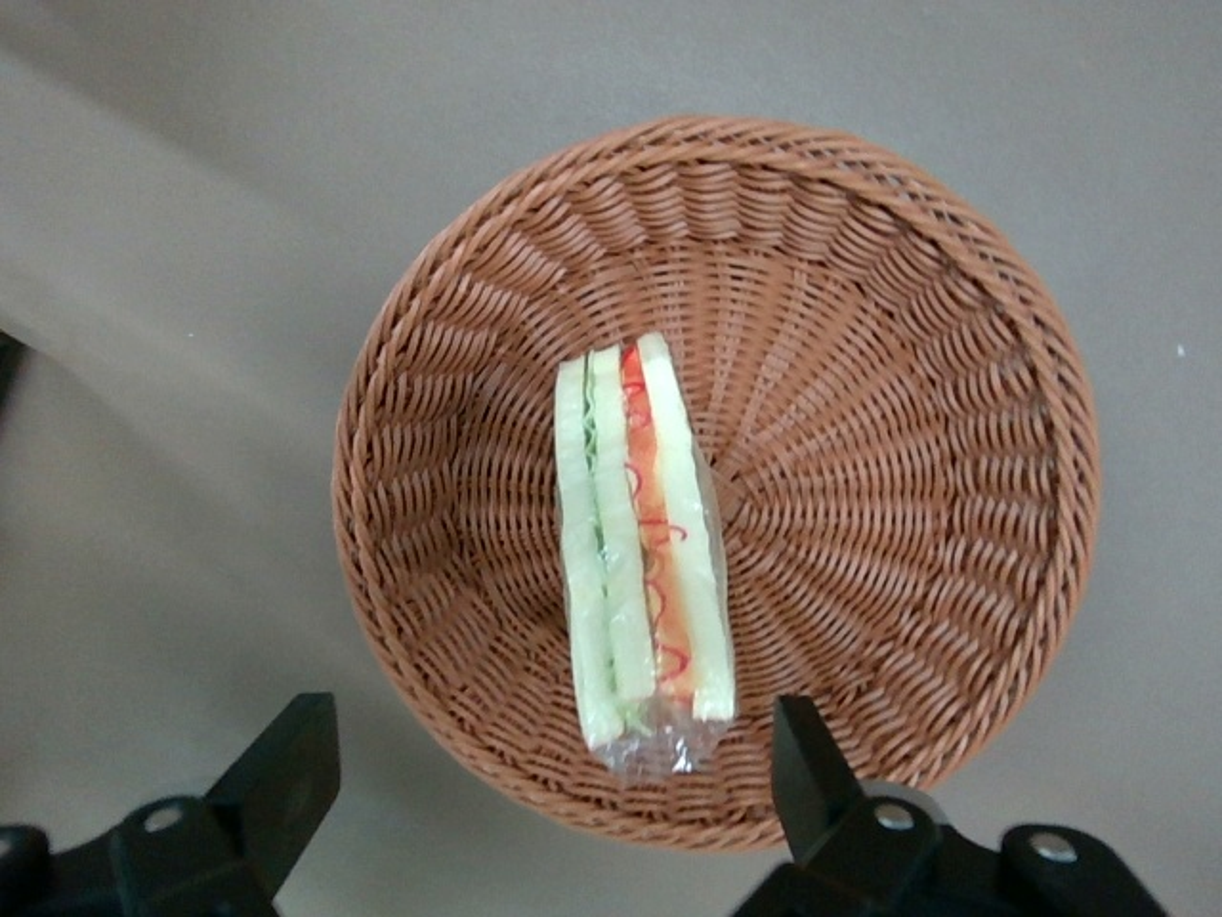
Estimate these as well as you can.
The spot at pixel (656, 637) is 4.6 in above the table.
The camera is 13.0 in above the table.
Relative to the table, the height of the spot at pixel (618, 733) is 5.2 in.
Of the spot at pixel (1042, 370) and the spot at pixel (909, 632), the spot at pixel (909, 632) is lower.
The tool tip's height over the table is 7.2 in.
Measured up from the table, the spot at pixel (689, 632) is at 4.5 in.
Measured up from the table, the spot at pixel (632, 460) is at 2.9 in.
